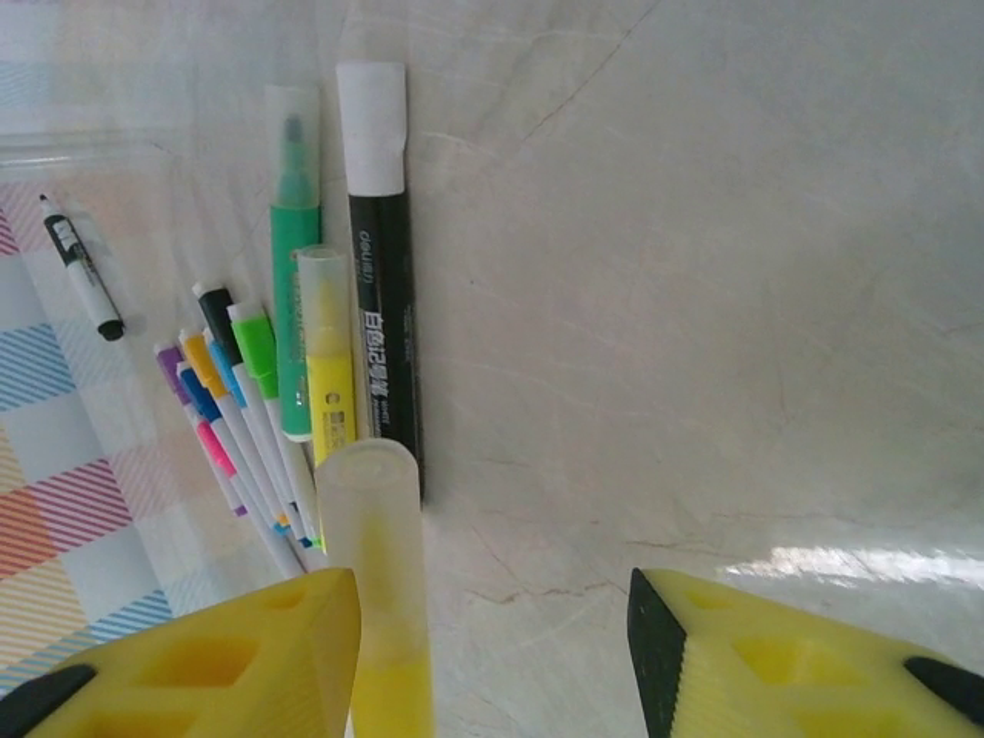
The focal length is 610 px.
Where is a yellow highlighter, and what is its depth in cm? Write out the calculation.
Location: (323, 268)
Edge pixels: (306, 358), (350, 354)
Apparent size = sqrt((350 - 306)**2 + (358 - 354)**2) = 44 px
Real size ~ 1.5 cm
Distance = focal length * real size / apparent size = 610 * 1.5 / 44 = 20.8 cm
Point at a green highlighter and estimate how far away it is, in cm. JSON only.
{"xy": [292, 108], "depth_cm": 18.8}
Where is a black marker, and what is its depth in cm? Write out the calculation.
Location: (371, 85)
Edge pixels: (357, 281), (413, 279)
Apparent size = sqrt((413 - 357)**2 + (281 - 279)**2) = 56 px
Real size ~ 1.5 cm
Distance = focal length * real size / apparent size = 610 * 1.5 / 56 = 16.3 cm
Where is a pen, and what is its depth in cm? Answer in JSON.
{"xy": [80, 268], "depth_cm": 43.1}
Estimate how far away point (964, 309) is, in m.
0.09
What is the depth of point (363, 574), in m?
0.10
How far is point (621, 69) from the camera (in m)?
0.11
